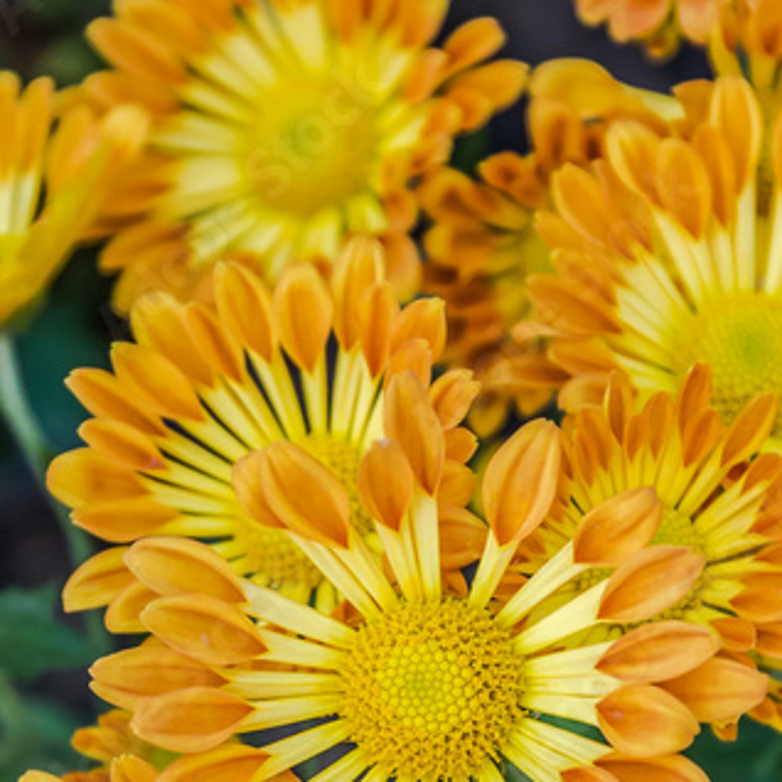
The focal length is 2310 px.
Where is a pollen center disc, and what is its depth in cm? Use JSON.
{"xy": [434, 689], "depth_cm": 19.6}
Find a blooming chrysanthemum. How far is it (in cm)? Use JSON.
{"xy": [421, 699], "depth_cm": 19.6}
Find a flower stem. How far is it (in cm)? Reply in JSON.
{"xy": [28, 431], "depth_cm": 24.1}
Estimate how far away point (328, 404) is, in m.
0.231
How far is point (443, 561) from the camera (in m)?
0.201
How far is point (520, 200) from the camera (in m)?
0.244
